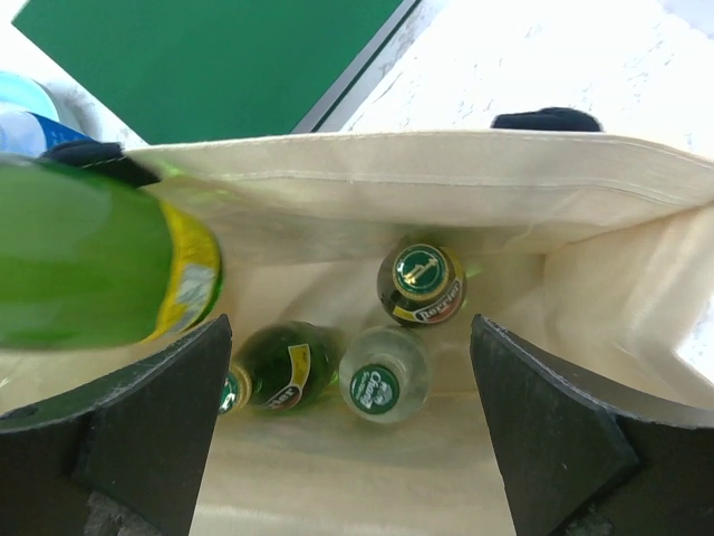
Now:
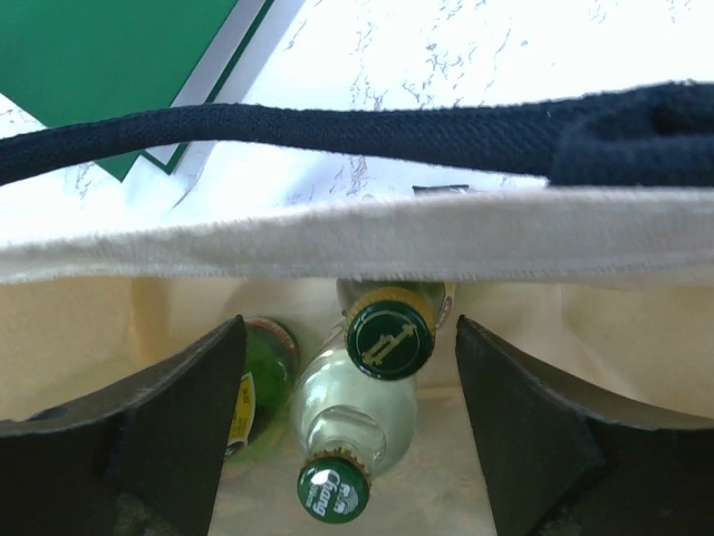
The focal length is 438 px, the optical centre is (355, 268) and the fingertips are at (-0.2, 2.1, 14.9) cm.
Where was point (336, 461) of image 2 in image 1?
[379, 367]
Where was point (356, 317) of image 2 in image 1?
[401, 255]
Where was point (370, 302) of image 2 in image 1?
[409, 248]
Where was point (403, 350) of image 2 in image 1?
[428, 274]
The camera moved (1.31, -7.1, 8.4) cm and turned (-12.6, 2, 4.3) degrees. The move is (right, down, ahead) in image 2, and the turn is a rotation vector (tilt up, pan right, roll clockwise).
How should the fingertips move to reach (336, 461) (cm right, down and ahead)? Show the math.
In image 1: (379, 367)
Lens distortion: small
Without the rotation = (379, 367) rotated by (12.6, -2, -4.3) degrees = (367, 268)
Shift in y = 268 - 461 = -193 px
Pixels from centre = 268 - 268 = 0 px
Depth = (focal length * move down - pixels from centre * move ahead) / shift = (438 * (-7.1) - 0 * 8.4) / (-193) = (-3109.8 - 0) / (-193) = -3109.8 / (-193) = 16.1 cm
Right of the camera = (x - centre x) * depth / focal length = (336 - 355) * 16.1 / 438 = -0.7 cm
Down from the camera = (y - centre y) * depth / focal length = (461 - 268) * 16.1 / 438 = 7.1 cm
Offset = (right, down, depth) - fingertips = (-0.7, 7.1, 16.1) - (-0.2, 2.1, 14.9) = (-0.5, 5.0, 1.2) cm
If I closed now, would that point be between the fingertips? no
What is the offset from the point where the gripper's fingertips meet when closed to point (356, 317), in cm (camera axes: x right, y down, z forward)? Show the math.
In image 1: (401, 255)
Lens distortion: small
Without the rotation = (401, 255) rotated by (12.6, -2, -4.3) degrees = (382, 154)
Shift in y = 154 - 317 = -163 px
Pixels from centre = 154 - 268 = -114 px
Depth = (focal length * move down - pixels from centre * move ahead) / shift = (438 * (-7.1) - (-114) * 8.4) / (-163) = (-3109.8 - (-957.6)) / (-163) = -2152.2 / (-163) = 13.2 cm
Right of the camera = (x - centre x) * depth / focal length = (356 - 355) * 13.2 / 438 = 0.0 cm
Down from the camera = (y - centre y) * depth / focal length = (317 - 268) * 13.2 / 438 = 1.5 cm
Offset = (right, down, depth) - fingertips = (0.0, 1.5, 13.2) - (-0.2, 2.1, 14.9) = (0.2, -0.6, -1.7) cm
If I closed now, would that point be between the fingertips? maybe
